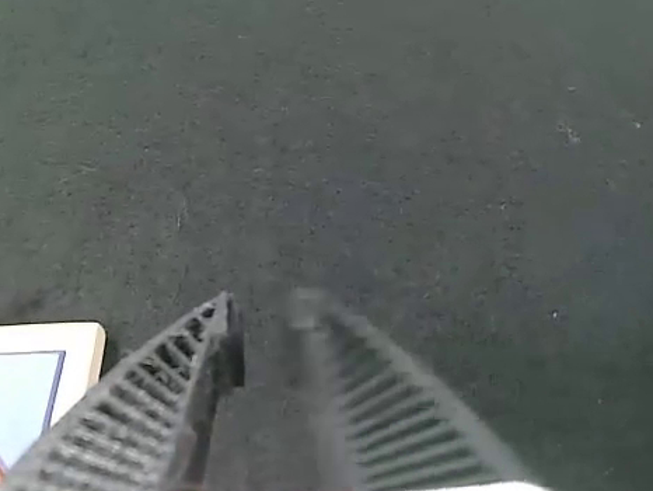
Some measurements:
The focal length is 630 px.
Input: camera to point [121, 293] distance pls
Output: 23.4 centimetres
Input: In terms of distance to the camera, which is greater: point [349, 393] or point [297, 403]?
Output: point [297, 403]
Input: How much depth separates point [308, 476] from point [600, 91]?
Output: 8.6 centimetres
